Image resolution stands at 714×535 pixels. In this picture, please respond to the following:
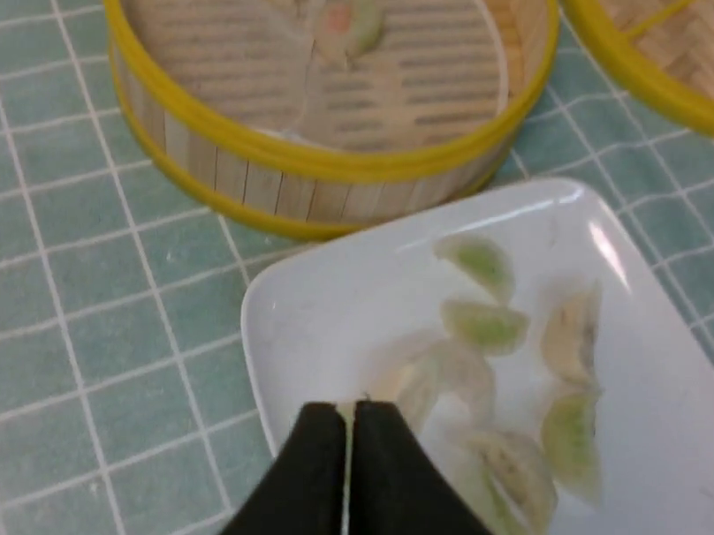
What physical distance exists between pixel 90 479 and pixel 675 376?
1.024ft

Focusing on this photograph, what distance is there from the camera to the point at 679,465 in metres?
0.425

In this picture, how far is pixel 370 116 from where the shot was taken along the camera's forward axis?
1.528 ft

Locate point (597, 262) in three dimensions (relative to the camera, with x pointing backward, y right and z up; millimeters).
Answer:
(-471, 140, 3)

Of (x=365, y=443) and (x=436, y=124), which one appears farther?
(x=436, y=124)

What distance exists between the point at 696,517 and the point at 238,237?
28.1cm

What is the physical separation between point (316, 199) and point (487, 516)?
0.178 m

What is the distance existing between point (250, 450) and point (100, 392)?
79mm

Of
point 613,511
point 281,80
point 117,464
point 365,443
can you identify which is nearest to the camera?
point 365,443

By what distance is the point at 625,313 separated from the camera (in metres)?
0.462

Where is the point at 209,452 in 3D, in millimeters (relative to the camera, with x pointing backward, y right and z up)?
(-386, -71, -90)

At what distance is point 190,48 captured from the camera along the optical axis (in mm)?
444

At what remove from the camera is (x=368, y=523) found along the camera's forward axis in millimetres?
92

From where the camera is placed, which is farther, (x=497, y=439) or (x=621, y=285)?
(x=621, y=285)

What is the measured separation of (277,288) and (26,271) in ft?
0.431

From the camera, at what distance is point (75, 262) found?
1.375 feet

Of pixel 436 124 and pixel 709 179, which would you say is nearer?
pixel 436 124

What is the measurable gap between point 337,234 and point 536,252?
0.119m

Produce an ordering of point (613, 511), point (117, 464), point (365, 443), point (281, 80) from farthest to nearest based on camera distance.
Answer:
point (281, 80), point (613, 511), point (117, 464), point (365, 443)

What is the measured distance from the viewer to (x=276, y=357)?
0.402 m

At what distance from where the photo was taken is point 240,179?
1.368 ft

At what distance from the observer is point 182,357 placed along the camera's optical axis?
0.405 metres

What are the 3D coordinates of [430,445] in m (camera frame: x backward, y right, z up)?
(-0.404, 0.037, -0.090)
